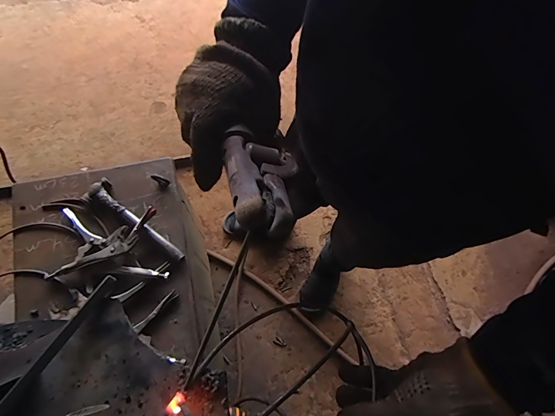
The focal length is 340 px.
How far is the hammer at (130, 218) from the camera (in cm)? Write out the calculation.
Edges: (91, 185), (181, 260)
Physical span across the line of sight ≈ 23.3 cm
Apparent span = √((181 - 91)² + (260 - 185)²) = 117 px
Depth = focal length × physical span / apparent span = 340 × 23.3 / 117 = 67.7 cm
